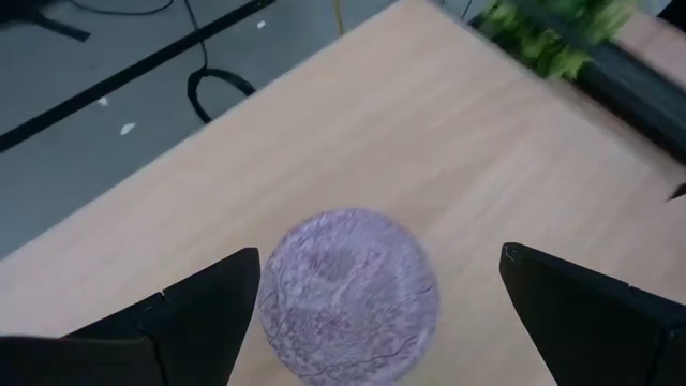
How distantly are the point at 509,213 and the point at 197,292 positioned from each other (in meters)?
0.15

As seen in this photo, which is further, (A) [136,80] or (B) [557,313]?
(A) [136,80]

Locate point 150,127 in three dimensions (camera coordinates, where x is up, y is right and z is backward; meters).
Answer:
(0.259, -0.730, -1.289)

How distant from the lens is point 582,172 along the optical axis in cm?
18.6

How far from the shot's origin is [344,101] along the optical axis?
19.7cm

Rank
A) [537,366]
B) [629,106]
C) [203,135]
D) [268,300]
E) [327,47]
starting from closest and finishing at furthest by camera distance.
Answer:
[268,300]
[537,366]
[203,135]
[327,47]
[629,106]

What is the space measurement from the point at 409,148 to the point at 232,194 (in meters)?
0.10

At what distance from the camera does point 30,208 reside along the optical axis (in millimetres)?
1155

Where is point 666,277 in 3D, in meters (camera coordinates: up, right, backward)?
(-0.039, 0.155, -0.166)

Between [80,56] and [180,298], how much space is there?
5.989ft

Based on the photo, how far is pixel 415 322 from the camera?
11.5 centimetres

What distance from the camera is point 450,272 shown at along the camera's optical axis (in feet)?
0.53

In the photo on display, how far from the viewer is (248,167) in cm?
17.6

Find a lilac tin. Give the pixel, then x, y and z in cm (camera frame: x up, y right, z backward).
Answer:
[348, 295], at (-3.4, 0.1, -11.8)

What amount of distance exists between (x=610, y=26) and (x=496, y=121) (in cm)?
16.7

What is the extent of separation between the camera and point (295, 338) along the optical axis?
0.11 meters

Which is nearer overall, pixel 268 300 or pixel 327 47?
pixel 268 300

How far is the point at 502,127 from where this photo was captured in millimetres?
195
